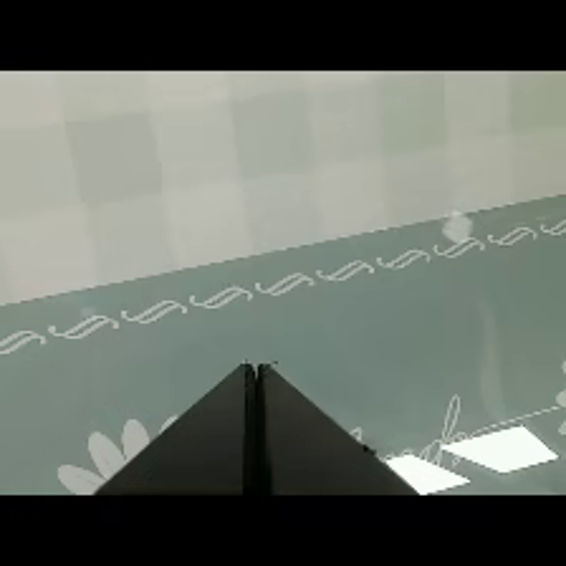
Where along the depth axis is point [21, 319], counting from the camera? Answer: 29.2 centimeters.
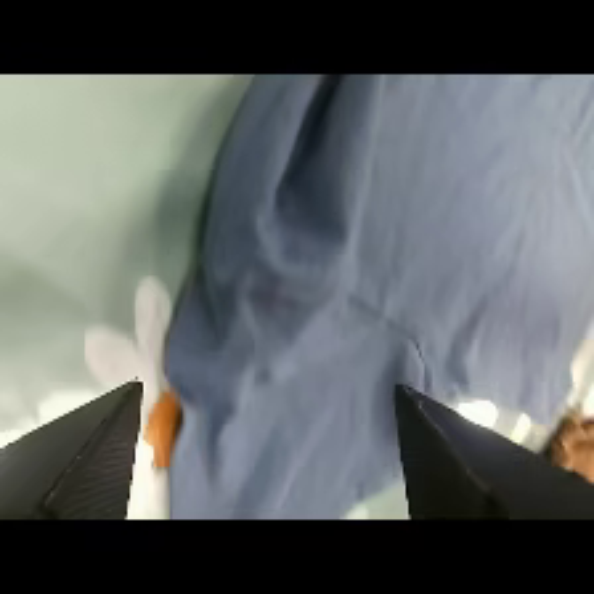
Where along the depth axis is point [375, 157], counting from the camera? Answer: 25.4 centimeters.
